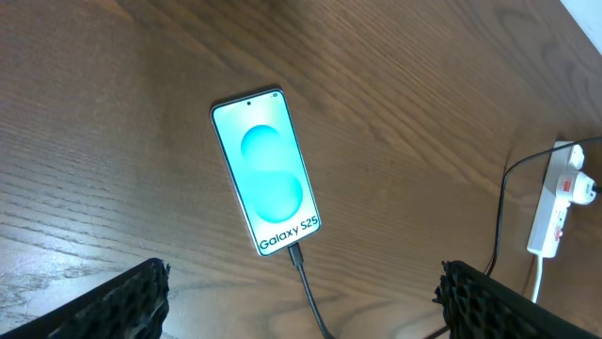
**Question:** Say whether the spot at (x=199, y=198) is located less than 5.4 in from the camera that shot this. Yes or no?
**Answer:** No

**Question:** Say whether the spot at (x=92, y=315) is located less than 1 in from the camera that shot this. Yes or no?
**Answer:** No

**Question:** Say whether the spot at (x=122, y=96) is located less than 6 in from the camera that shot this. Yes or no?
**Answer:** No

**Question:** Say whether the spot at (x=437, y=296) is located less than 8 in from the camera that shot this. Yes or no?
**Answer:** No

